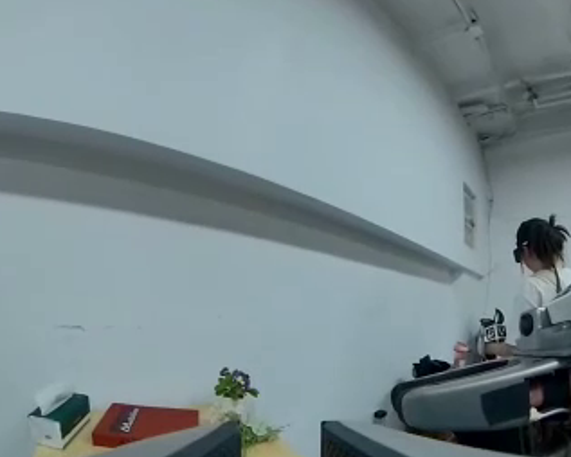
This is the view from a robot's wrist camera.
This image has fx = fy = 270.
the surface at (299,249) camera distance (centimetres) ... 110.3
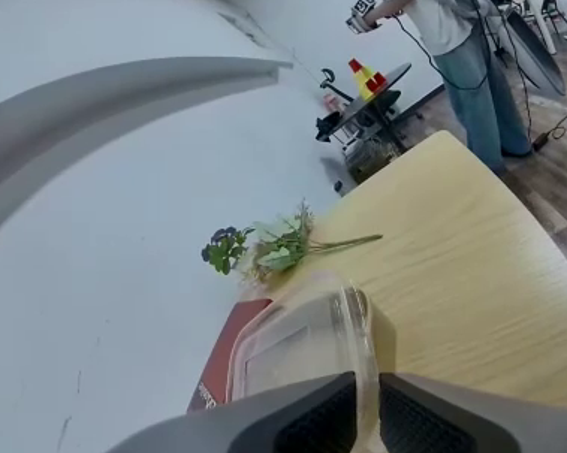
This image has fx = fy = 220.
the surface at (305,93) camera distance (centimetres) ... 259.0
